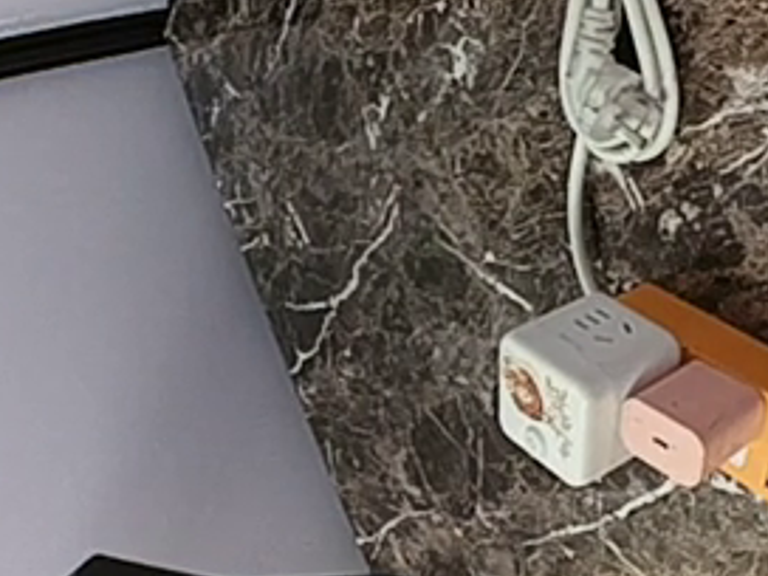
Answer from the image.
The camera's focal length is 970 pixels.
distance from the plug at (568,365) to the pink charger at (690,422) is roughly 5.4 cm
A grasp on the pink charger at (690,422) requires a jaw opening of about 5.1 cm.
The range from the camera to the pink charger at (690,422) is 35.6 cm.
